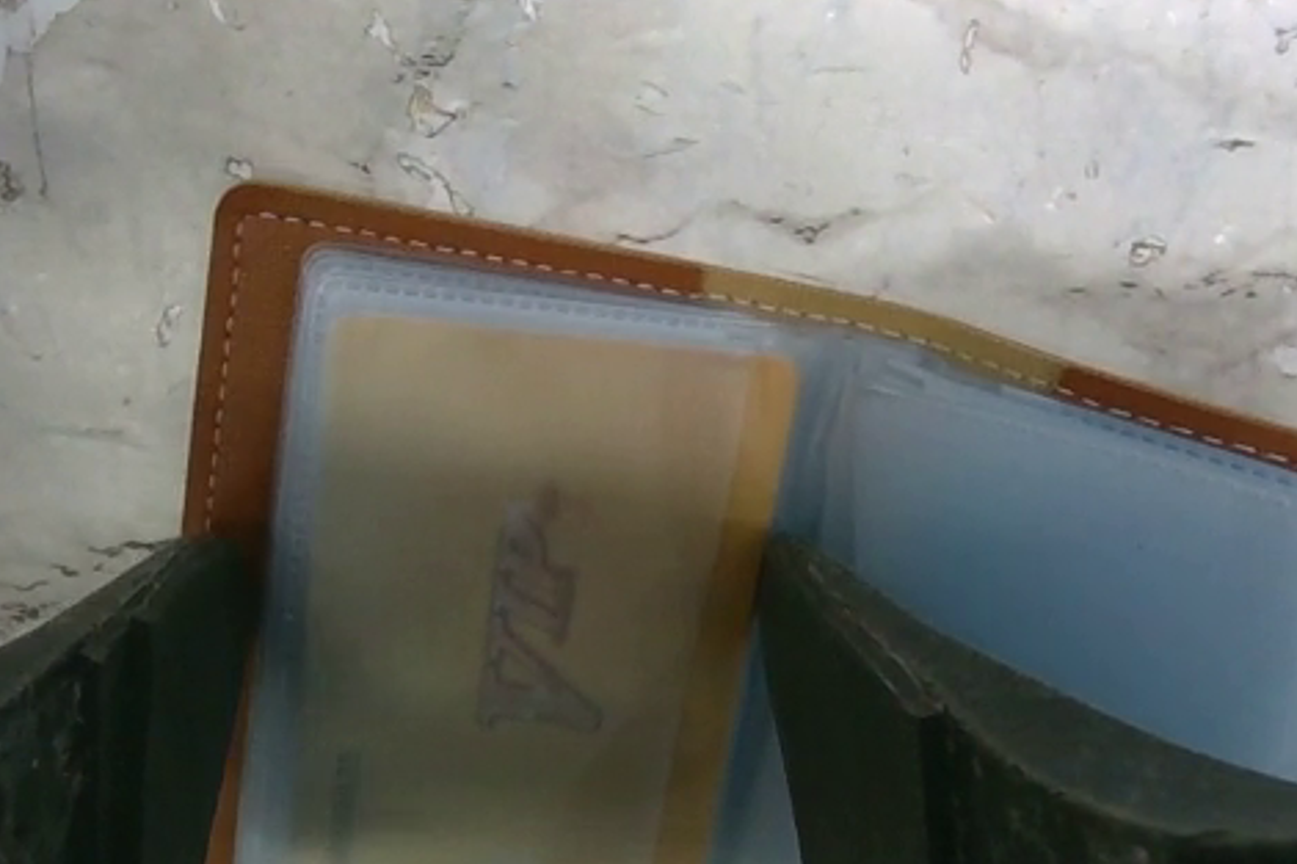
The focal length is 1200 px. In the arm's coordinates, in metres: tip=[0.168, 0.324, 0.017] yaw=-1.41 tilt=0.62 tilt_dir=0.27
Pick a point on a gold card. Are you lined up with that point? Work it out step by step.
Gold card: at (547, 462)
Going straight down, the gripper lands at: (500, 564)
Gap right in the picture: about 0.006 m
Gap up in the picture: about 0.014 m
Picture right, in the arm's axes = (cos(yaw), sin(yaw)) = (cos(-1.41), sin(-1.41)) = (0.160, -0.987)
Picture up, in the arm's axes = (-sin(yaw), cos(yaw)) = (0.987, 0.160)
Move = gap right * picture right + gap up * picture up = 0.006 * (0.160, -0.987) + 0.014 * (0.987, 0.160) = (0.015, -0.004) m
Goal = tip + move = (0.168, 0.324) + (0.015, -0.004) = (0.183, 0.320) m
Length of the move = sqrt(0.015^2 + (-0.004)^2) = 0.016 m
Lined up (within 0.02 m)? 0.016 < 0.02, so yes
